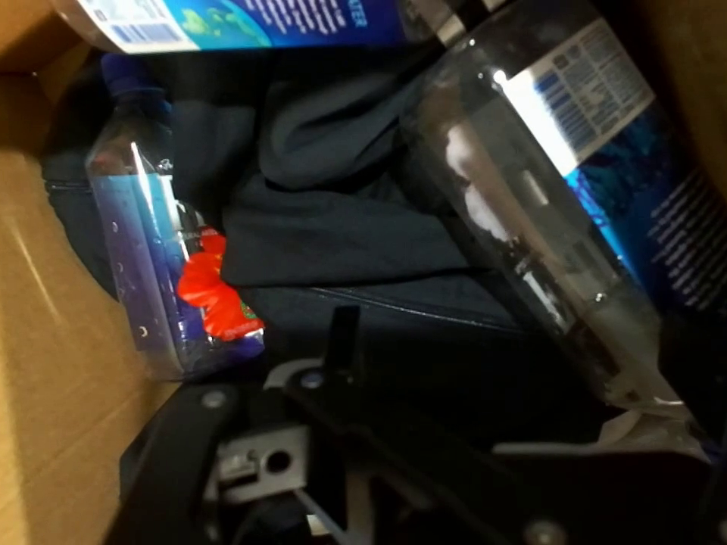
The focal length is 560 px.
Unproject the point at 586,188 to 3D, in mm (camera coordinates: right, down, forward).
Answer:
(63, -24, 152)

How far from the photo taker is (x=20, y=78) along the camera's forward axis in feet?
1.16

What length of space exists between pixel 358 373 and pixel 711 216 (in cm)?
11.8

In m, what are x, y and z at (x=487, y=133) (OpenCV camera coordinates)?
(0.036, -0.040, 0.158)

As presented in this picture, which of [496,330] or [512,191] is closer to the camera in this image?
[512,191]

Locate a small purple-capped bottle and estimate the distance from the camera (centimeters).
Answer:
(139, 250), 29.9 centimeters

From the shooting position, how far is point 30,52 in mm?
339

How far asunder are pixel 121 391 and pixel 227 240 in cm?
12.7

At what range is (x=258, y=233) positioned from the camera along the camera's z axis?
0.803ft

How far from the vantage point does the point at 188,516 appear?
8.2 centimetres

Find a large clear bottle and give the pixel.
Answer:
[563,228]

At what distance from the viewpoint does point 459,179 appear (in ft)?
0.56

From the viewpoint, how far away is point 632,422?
0.23m

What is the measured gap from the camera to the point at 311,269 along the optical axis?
23.8cm

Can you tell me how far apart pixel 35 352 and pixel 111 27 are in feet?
0.57

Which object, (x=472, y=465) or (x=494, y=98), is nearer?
(x=472, y=465)

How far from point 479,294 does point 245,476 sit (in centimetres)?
14.1

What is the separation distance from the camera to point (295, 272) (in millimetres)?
242
